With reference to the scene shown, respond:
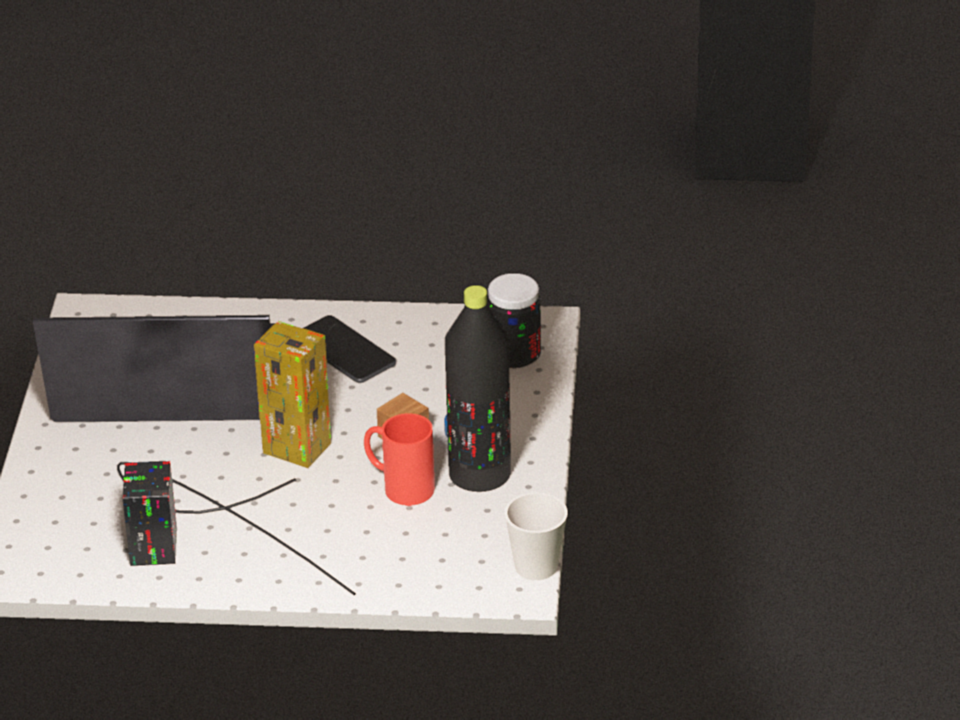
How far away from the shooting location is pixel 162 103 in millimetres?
6684

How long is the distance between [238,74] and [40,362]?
8.449 feet

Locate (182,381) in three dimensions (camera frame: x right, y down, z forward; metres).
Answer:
(-0.422, 0.030, 4.311)

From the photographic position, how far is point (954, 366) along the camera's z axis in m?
5.870

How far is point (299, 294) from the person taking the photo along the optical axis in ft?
20.012

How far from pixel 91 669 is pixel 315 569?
1230mm

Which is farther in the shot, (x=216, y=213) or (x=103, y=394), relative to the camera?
(x=216, y=213)

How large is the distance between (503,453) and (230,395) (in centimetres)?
41.4

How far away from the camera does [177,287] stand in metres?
6.127

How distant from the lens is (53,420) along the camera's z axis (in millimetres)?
4374

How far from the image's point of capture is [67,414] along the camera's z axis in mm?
4361

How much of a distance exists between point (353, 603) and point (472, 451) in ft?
0.948

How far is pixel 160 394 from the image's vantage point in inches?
170.49

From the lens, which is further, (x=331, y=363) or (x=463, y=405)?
(x=331, y=363)

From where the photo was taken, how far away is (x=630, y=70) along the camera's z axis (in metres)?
6.759

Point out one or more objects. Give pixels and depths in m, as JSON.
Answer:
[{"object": "bottle", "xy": [478, 397], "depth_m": 4.133}, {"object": "box", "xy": [150, 513], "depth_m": 4.065}]

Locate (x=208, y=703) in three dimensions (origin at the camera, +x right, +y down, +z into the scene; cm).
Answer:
(-46.0, 58.2, 515.5)

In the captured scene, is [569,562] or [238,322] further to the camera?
[569,562]
